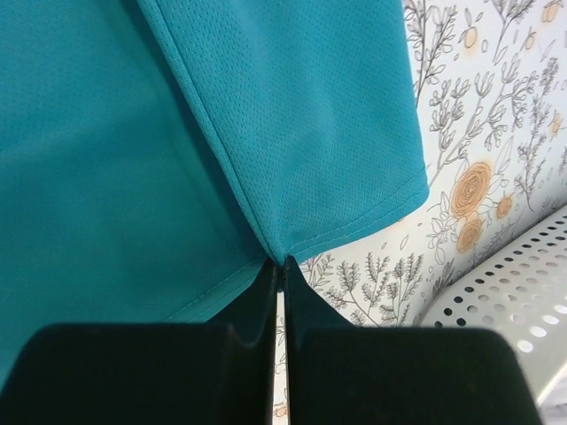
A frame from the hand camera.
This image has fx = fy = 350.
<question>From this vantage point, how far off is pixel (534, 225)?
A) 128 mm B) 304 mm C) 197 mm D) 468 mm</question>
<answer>B)</answer>
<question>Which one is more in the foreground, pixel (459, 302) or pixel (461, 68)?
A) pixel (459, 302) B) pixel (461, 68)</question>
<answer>B)</answer>
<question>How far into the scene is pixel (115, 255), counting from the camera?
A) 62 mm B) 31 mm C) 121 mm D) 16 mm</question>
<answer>C)</answer>
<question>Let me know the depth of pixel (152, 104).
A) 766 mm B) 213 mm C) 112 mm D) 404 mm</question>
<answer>C)</answer>
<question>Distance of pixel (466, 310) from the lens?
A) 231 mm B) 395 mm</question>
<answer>A)</answer>
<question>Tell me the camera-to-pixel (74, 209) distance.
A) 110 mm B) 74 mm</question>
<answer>A)</answer>
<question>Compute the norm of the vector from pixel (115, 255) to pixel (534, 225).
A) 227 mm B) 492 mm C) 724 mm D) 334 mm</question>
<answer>D)</answer>
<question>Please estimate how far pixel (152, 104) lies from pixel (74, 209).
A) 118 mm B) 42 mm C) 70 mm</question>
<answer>B)</answer>
